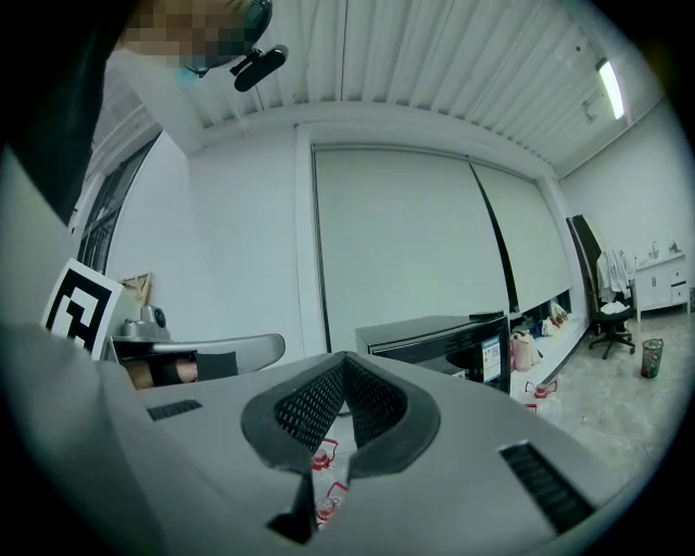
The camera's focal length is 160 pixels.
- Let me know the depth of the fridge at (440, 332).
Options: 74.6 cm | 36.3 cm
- 36.3 cm
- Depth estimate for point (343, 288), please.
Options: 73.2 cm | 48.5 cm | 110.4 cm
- 110.4 cm
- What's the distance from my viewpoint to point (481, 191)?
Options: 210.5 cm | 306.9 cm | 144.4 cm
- 144.4 cm
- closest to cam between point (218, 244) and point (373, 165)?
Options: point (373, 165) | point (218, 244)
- point (218, 244)
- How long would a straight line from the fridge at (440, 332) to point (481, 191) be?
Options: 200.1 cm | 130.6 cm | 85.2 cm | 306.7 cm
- 200.1 cm
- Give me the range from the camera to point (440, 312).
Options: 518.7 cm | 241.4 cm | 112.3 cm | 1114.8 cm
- 112.3 cm
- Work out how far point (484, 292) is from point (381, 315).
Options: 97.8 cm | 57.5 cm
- 97.8 cm
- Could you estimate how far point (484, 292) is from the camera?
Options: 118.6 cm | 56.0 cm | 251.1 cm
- 118.6 cm
